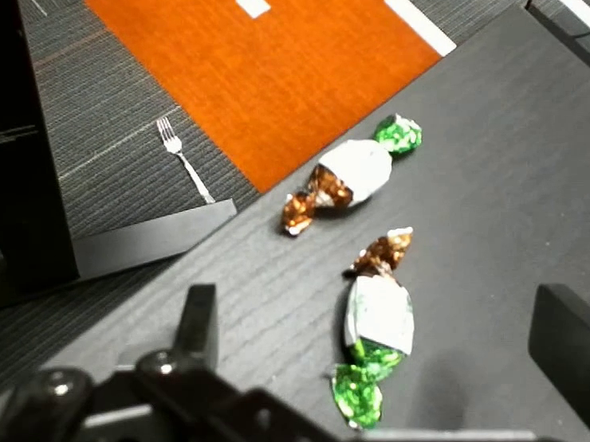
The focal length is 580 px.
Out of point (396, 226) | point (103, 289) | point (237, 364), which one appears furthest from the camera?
point (103, 289)

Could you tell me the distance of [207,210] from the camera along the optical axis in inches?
37.47

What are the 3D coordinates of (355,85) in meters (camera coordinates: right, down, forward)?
(0.123, -0.280, 1.226)

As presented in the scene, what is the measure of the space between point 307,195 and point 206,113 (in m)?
0.949

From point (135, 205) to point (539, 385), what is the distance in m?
0.874

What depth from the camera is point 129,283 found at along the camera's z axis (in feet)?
3.030

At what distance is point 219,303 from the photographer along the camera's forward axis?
0.588ft

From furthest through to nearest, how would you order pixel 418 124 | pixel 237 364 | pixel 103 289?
pixel 103 289 → pixel 418 124 → pixel 237 364

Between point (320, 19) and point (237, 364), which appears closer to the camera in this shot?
point (237, 364)

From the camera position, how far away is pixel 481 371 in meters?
0.194

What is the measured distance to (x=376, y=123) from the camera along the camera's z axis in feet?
0.737

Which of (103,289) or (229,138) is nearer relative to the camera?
(103,289)

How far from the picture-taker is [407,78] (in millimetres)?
1271

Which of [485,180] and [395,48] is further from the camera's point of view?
[395,48]

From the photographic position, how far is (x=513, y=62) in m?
0.259

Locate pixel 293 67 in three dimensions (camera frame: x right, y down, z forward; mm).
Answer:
(-6, -313, 1203)

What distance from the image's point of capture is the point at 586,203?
0.776 feet

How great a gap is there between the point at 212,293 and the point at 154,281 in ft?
0.121

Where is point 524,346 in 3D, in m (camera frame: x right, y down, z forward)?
(0.078, 0.043, 0.203)

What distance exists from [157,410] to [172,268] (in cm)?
7.7

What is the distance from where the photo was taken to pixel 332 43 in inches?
49.45

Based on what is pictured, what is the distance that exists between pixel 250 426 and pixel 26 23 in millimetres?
1180

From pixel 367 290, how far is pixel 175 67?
3.378 ft
